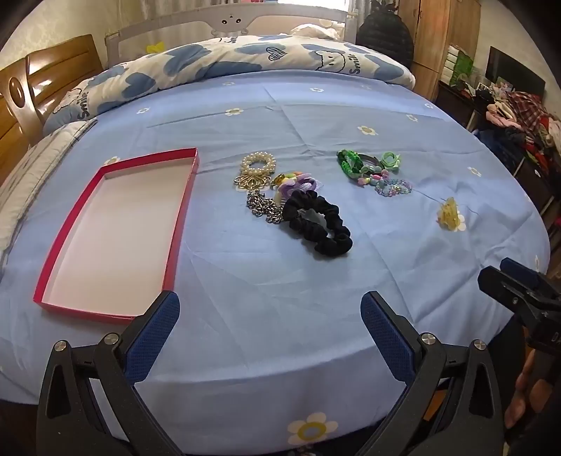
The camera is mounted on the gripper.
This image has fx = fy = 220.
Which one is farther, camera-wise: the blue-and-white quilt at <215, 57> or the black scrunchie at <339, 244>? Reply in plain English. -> Out of the blue-and-white quilt at <215, 57> and the black scrunchie at <339, 244>, the one further from the camera is the blue-and-white quilt.
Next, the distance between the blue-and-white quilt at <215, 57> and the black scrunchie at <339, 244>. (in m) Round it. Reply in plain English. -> The estimated distance from the black scrunchie at <339, 244> to the blue-and-white quilt at <215, 57> is 0.91 m.
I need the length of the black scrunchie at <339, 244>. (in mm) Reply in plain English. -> The true length of the black scrunchie at <339, 244>, not its pixel size, is 89 mm.
